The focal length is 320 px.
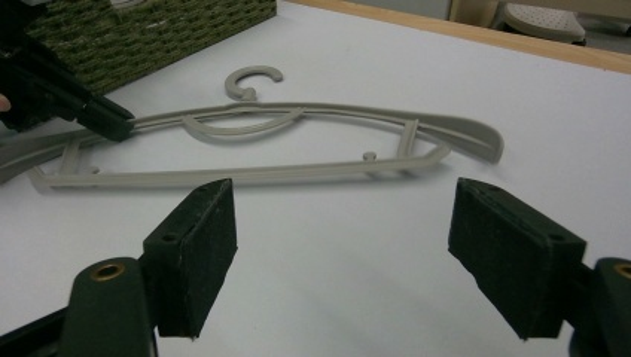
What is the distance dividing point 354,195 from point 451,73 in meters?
0.20

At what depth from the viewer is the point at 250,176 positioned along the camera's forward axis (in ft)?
0.84

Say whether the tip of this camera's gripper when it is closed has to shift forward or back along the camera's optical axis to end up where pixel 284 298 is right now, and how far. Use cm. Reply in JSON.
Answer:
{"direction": "forward", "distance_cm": 7.3}

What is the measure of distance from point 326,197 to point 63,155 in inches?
9.98

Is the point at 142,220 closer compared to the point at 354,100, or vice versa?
the point at 142,220

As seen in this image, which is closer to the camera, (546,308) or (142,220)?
(546,308)

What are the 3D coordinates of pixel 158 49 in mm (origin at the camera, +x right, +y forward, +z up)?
(-192, 395, 158)

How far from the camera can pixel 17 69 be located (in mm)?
252

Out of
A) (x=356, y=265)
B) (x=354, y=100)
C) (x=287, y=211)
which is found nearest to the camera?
(x=356, y=265)

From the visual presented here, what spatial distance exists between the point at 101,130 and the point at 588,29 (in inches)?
84.51

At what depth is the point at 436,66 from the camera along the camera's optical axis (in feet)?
1.16

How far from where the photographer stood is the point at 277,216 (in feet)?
0.75

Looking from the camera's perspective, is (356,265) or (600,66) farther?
(600,66)

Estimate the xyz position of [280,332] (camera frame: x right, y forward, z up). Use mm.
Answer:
(-18, 173, -83)

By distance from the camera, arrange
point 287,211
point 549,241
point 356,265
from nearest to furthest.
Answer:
1. point 549,241
2. point 356,265
3. point 287,211

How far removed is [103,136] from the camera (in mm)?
300

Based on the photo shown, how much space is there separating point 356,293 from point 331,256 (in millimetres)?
28

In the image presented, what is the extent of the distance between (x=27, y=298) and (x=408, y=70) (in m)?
0.37

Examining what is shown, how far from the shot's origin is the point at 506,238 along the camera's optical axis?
78 millimetres

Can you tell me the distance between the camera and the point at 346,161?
259 mm

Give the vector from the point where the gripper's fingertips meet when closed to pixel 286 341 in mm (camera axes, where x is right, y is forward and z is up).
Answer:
(-24, 57, -79)

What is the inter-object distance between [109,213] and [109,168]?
0.06 metres

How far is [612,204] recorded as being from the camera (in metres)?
0.21

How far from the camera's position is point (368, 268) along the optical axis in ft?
0.64

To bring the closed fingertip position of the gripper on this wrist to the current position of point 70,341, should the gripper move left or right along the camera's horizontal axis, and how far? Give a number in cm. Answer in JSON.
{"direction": "left", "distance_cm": 4.6}

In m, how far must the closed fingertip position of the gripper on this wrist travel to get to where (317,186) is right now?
0.13

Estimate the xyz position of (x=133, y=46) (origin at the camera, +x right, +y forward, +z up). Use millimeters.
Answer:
(-211, 372, 152)
